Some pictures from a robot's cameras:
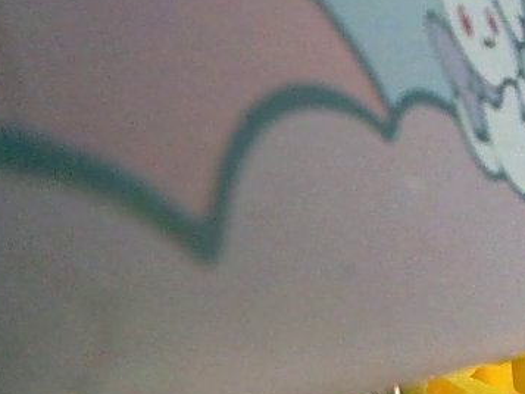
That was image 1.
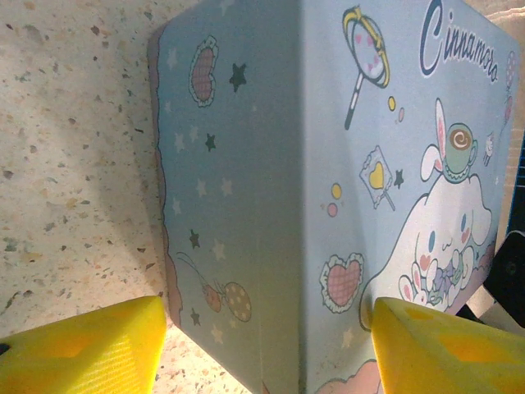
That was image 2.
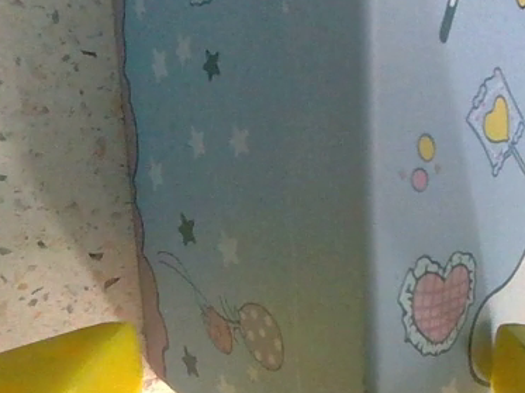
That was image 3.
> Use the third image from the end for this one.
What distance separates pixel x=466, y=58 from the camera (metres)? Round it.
0.08
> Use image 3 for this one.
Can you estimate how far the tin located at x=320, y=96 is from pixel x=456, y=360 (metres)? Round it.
0.05
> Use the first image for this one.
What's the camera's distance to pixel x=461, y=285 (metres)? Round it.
0.07
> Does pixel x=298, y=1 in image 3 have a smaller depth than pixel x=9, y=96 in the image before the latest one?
yep
